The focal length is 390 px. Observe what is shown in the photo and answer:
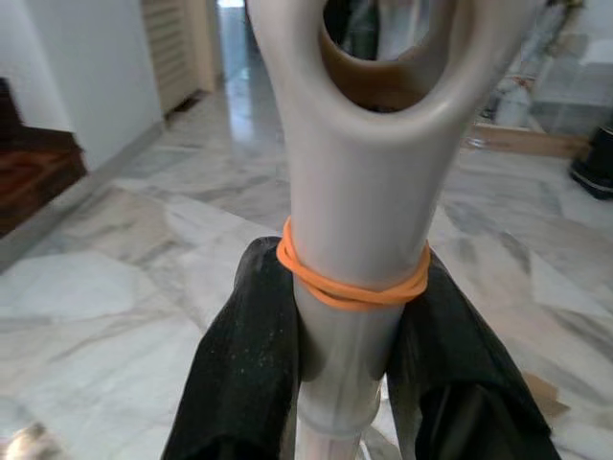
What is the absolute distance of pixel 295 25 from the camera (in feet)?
0.207

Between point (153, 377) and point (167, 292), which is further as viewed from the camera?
point (167, 292)

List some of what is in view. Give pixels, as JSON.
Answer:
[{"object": "orange rubber band", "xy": [350, 289]}, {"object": "broom handle", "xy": [354, 219]}]

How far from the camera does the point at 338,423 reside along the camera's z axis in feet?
0.316

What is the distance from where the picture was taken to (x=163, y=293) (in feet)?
3.701

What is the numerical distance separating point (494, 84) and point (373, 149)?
0.086 ft

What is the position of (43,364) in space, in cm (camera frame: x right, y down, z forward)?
(-64.2, 32.6, 94.1)

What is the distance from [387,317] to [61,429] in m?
1.023

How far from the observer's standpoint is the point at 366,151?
0.072 metres

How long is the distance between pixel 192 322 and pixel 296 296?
41.48 inches

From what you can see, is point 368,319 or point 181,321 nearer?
point 368,319

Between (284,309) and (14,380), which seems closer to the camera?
(284,309)

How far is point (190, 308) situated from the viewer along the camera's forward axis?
1.087 metres

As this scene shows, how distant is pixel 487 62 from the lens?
0.068m

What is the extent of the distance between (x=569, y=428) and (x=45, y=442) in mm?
1124

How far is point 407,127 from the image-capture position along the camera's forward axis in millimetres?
70

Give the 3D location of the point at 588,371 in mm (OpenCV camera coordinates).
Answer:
(693, 352, 966)

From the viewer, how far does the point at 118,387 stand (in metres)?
0.900
